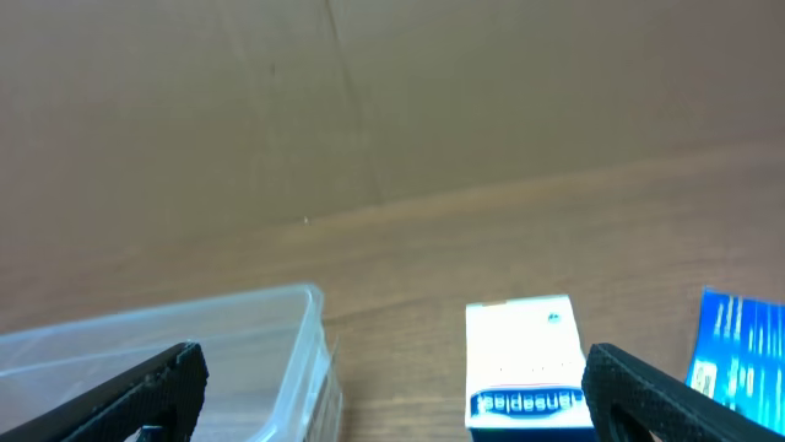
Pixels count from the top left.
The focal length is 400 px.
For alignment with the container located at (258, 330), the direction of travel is left.
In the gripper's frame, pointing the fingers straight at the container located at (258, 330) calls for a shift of 0.104 m to the left and 0.137 m down.
